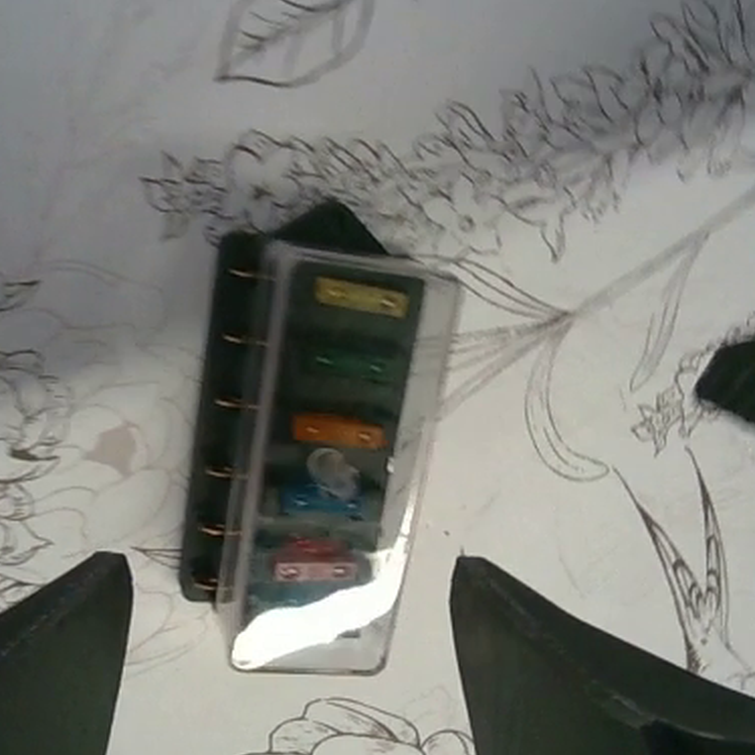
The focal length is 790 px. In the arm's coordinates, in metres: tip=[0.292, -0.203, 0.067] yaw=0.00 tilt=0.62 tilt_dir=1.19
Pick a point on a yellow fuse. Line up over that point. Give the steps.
Yellow fuse: pixel (348, 295)
Spot straight below the gripper: (230, 507)
Gap right in the picture ≈ 0.026 m
Gap up in the picture ≈ 0.048 m
Picture right, in the arm's axes = (cos(yaw), sin(yaw)) = (cos(0.00), sin(0.00)) = (1.000, 0.000)
Picture up, in the arm's axes = (-sin(yaw), cos(yaw)) = (0.000, 1.000)
Move = gap right × picture right + gap up × picture up = 0.026 × (1.000, 0.000) + 0.048 × (0.000, 1.000) = (0.026, 0.048) m
Target = tip + move = (0.292, -0.203) + (0.026, 0.048) = (0.318, -0.155) m
Length of the move = √(0.026² + 0.048²) = 0.055 m
Lined up before moving (within 0.02 m)? 0.055 ≥ 0.02, so no
